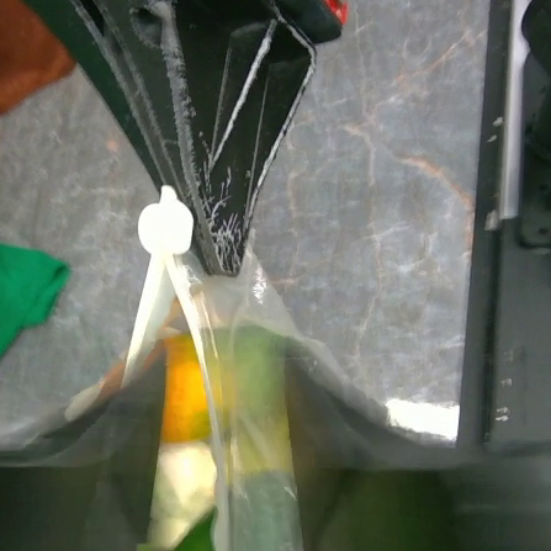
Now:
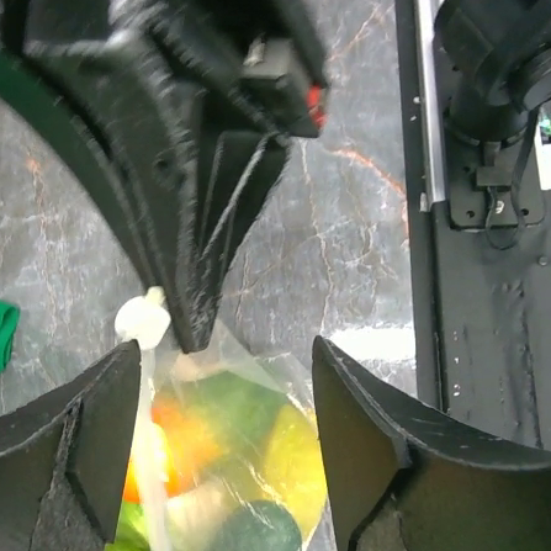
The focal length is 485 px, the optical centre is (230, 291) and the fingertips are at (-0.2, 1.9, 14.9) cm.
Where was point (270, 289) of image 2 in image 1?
[316, 282]
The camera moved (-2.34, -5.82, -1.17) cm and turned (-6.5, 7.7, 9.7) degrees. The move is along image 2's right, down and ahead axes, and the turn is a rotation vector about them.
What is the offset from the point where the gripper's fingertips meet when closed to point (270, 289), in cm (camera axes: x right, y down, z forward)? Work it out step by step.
In image 1: (316, 282)
Lens distortion: small
Corrected for the turn = (316, 282) rotated by (6.5, -7.7, -9.7) degrees = (243, 218)
Shift in y = 218 - 289 = -71 px
Pixels from centre = 218 - 291 = -73 px
Depth = (focal length * move down - pixels from centre * move ahead) / shift = (485 * (-5.82) - (-73) * (-1.17)) / (-71) = (-2822.7 - 85.41) / (-71) = -2908.11 / (-71) = 41.0 cm
Right of the camera = (x - centre x) * depth / focal length = (270 - 230) * 41.0 / 485 = 3.4 cm
Down from the camera = (y - centre y) * depth / focal length = (289 - 291) * 41.0 / 485 = -0.2 cm
From the fingertips = (right, down, depth) - fingertips = (3.4, -0.2, 41.0) - (-0.2, 1.9, 14.9) = (3.6, -2.1, 26.1) cm
If I closed now, would that point be between the fingertips? no
